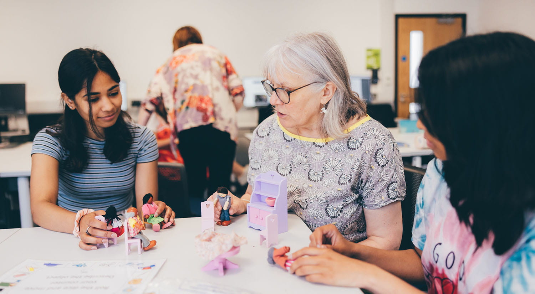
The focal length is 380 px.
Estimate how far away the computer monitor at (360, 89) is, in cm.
508.2
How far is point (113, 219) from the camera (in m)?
1.10
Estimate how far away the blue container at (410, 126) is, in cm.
344.9
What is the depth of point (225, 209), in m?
1.27
